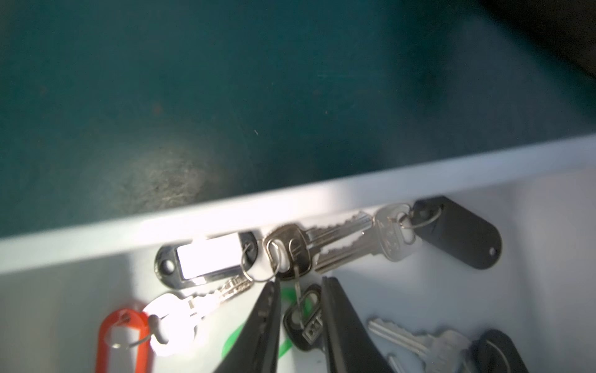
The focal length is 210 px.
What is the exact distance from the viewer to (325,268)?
10.4cm

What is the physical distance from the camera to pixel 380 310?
0.105 meters

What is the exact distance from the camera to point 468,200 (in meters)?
0.109

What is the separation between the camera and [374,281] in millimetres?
106

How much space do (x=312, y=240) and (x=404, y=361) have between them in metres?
0.073

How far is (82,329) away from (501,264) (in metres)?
0.203

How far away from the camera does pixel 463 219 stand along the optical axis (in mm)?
107

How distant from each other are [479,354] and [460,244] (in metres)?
0.051

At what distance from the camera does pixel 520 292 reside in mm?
108

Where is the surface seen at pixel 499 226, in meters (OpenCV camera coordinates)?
(0.106, 0.024, 0.109)

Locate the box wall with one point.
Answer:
(290, 200)

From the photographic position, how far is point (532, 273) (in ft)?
0.356

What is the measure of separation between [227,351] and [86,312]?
65mm

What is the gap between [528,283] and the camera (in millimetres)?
108

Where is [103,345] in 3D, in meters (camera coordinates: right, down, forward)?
(-0.086, 0.069, 0.093)
